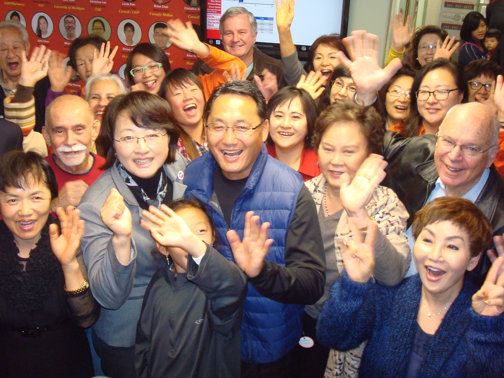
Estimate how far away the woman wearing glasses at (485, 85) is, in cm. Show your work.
Edge pixels: (484, 58), (484, 103)
True size ≈ 29.9 cm
Size in pixels = 103 - 58 = 45 px
Focal length ≈ 470 px
Distance = focal length * true size / size in pixels = 470 * 29.9 / 45 = 312.3 cm
